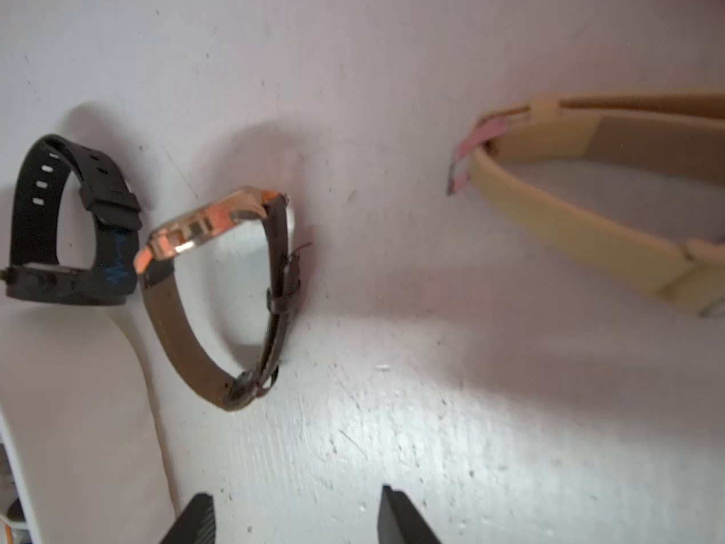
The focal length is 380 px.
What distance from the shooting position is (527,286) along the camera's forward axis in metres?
0.11

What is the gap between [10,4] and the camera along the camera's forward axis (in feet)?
0.54

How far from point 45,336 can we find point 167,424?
68 millimetres

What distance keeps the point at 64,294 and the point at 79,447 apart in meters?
0.06

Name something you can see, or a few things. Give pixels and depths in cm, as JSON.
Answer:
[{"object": "beige-strapped watch", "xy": [601, 240], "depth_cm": 8.7}, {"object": "black rubber-strapped watch", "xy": [68, 286], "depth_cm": 12.9}, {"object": "brown leather-strapped watch", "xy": [181, 338], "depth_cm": 13.6}]

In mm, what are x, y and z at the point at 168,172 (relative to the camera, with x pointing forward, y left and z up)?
(148, 79, 38)

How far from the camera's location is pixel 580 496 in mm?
119

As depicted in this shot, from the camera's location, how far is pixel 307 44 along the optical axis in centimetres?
12.2

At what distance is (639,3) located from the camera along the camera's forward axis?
97mm

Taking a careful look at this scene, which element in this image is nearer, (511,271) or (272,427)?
(511,271)

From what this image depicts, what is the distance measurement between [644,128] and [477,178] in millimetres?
32

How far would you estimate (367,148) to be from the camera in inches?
4.77

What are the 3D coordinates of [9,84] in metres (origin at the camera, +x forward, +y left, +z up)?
(0.173, 0.177, 0.088)

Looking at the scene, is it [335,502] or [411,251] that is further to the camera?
[335,502]

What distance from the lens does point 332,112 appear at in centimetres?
12.3

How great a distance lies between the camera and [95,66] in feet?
0.50

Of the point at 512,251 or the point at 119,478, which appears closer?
the point at 512,251

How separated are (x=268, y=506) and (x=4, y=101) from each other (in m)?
0.23
